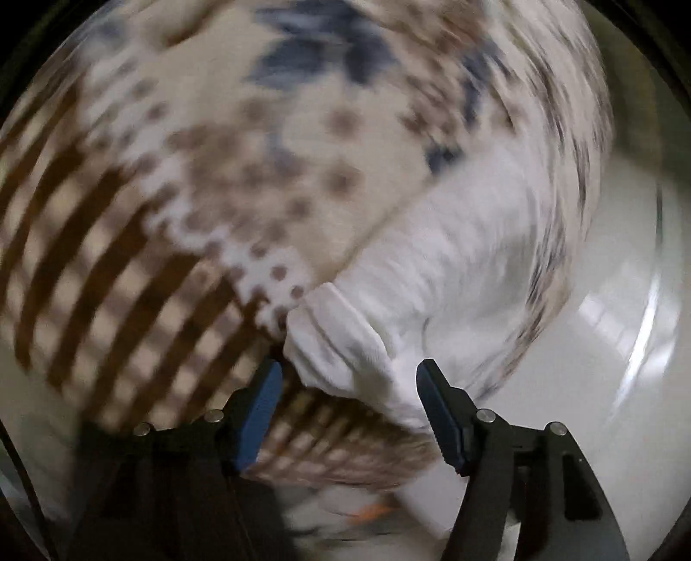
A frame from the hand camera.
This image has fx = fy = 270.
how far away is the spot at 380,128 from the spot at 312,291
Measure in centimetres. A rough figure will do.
12 cm

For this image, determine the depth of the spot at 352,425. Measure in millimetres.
267 mm

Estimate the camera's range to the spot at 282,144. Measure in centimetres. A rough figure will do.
12 cm

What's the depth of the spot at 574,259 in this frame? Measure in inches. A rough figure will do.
21 in

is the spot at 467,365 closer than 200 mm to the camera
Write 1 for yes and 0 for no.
0

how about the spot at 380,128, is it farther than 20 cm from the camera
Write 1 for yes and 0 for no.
0

